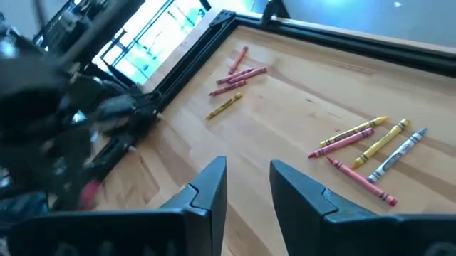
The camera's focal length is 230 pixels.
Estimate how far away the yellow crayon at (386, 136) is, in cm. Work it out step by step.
Actual size: about 9.1 cm
Opposite edges: (351, 167), (407, 120)
Size in pixels = sqrt((407 - 351)^2 + (167 - 120)^2) = 73 px
Distance = focal length * actual size / size in pixels = 230 * 9.1 / 73 = 28.7 cm
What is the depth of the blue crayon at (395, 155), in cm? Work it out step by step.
Actual size: about 9.2 cm
Opposite edges: (369, 181), (425, 128)
Size in pixels = sqrt((425 - 369)^2 + (181 - 128)^2) = 77 px
Distance = focal length * actual size / size in pixels = 230 * 9.2 / 77 = 27.5 cm
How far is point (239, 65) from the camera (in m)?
0.521
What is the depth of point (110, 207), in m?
0.514
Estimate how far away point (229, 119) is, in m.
0.456
